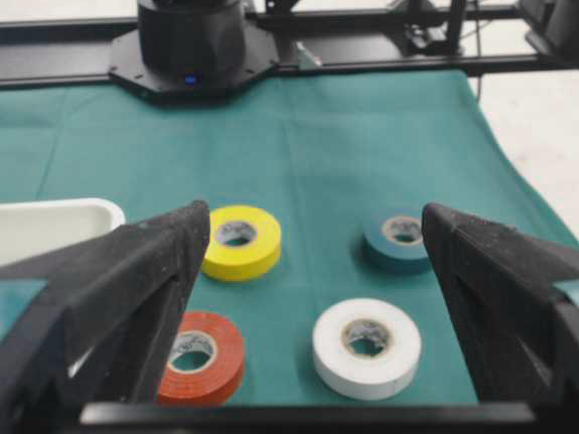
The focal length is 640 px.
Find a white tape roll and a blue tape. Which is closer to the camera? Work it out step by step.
White tape roll: pixel (366, 338), depth: about 48.2 cm
Blue tape: pixel (395, 248), depth: about 53.8 cm
Compare the depths: 48.2 < 53.8
Closer: white tape roll
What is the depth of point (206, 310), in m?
0.50
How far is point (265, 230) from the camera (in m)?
0.55
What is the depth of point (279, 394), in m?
0.44
